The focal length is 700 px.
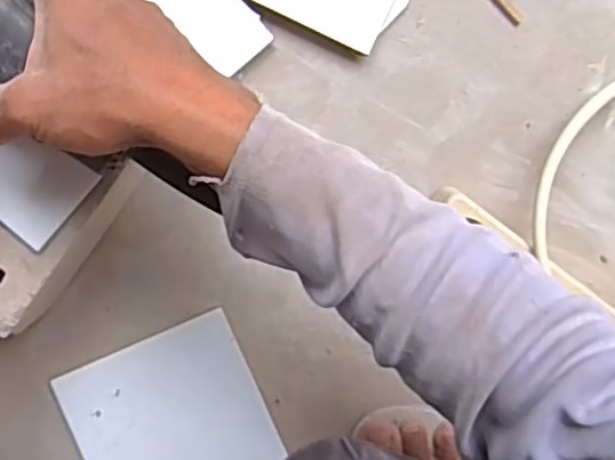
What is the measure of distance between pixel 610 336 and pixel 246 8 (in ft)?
1.044

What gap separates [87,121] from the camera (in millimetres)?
293

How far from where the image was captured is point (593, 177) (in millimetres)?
506

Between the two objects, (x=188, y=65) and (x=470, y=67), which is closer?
(x=188, y=65)

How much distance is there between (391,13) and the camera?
475mm

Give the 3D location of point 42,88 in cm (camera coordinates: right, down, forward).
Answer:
(-11.3, -6.1, 29.2)

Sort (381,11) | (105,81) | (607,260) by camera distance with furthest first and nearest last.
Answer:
(607,260)
(381,11)
(105,81)

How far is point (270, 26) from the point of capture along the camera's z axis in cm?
48.5

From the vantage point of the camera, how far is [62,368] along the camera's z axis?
0.532 m

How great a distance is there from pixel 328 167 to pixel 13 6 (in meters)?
0.168

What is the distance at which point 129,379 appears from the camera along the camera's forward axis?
1.743 feet

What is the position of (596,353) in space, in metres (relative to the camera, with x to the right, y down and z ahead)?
(0.112, 0.046, 0.281)

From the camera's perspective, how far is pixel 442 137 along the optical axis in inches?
19.76

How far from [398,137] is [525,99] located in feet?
0.316

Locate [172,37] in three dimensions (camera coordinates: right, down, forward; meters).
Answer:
(-0.062, -0.089, 0.310)

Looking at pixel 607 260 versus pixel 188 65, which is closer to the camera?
pixel 188 65

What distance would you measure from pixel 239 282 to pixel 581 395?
29.1cm

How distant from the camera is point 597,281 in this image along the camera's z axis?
0.520 m

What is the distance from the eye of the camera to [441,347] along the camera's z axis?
11.60 inches

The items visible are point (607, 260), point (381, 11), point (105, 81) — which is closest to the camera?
point (105, 81)

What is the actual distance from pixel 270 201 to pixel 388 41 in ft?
0.792

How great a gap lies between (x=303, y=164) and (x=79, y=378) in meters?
0.317

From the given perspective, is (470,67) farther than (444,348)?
Yes
